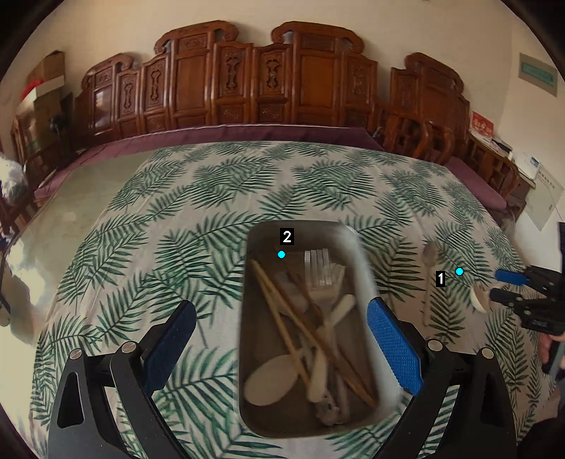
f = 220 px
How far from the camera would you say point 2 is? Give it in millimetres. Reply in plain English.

That's 253 mm.

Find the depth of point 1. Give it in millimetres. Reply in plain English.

That's 264 mm.

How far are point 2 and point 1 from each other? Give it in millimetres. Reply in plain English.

I get 292 mm.

